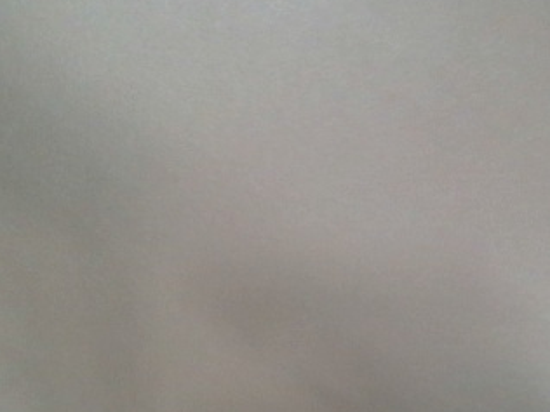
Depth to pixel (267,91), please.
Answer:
30.6 cm
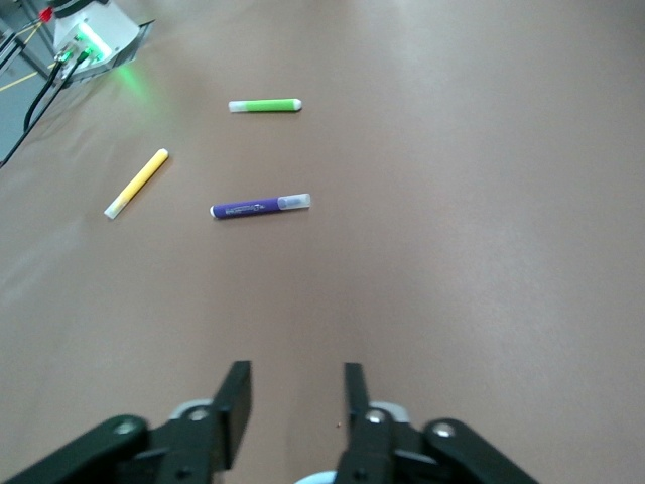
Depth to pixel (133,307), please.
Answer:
45.3 cm
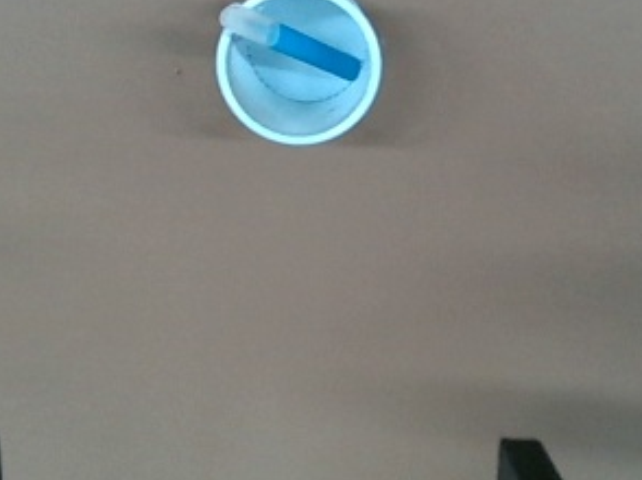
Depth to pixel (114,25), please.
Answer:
54.8 cm
